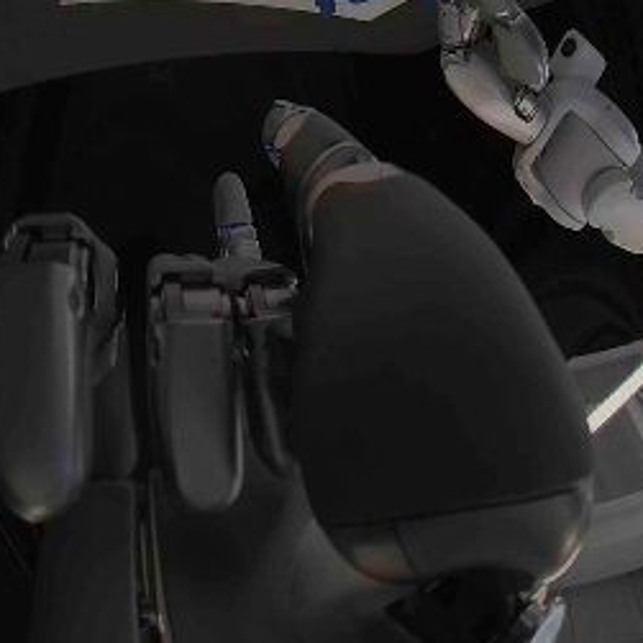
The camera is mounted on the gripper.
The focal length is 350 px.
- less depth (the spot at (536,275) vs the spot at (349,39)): spot at (349,39)
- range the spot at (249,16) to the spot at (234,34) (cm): 3.6
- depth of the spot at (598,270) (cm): 91.1
